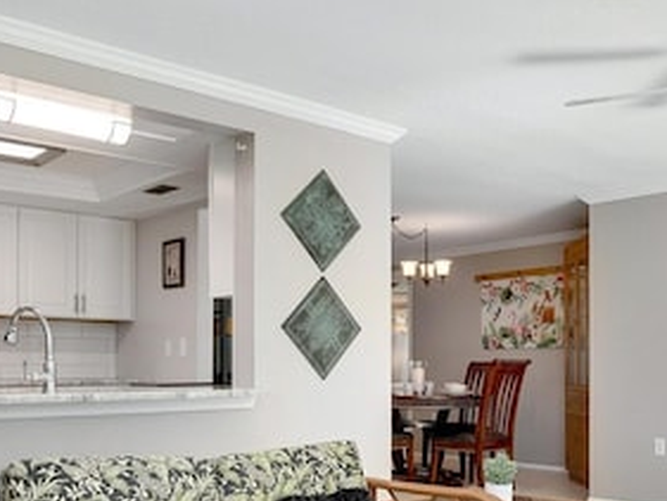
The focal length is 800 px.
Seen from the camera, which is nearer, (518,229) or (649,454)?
(649,454)

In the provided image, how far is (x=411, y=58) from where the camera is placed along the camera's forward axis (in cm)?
351

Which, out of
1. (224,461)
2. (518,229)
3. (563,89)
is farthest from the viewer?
(518,229)

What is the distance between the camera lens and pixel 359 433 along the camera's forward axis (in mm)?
4161

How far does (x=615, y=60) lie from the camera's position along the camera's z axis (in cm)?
348

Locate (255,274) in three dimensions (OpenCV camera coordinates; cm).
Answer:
(-37, 13, 384)

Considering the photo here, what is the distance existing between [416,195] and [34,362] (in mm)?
3138

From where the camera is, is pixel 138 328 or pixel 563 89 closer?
pixel 563 89

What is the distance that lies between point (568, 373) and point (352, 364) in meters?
3.84

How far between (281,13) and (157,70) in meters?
0.75

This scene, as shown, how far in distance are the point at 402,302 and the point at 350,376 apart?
17.1 feet

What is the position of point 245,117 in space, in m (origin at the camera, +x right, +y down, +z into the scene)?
(-0.41, -0.61, 3.92)

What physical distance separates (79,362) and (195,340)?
127cm

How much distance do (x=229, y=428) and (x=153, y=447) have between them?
378 millimetres

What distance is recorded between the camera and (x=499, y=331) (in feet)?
27.1

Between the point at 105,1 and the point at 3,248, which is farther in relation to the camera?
the point at 3,248

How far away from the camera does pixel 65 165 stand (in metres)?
5.35

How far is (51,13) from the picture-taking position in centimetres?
313

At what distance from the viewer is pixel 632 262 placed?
5767mm

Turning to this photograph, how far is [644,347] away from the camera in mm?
5607

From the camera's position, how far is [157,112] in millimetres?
3647

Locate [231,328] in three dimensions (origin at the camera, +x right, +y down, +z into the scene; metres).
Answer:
(-0.54, 0.43, 4.26)

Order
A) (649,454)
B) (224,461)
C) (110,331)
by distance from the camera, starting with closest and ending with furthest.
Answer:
(224,461) < (649,454) < (110,331)
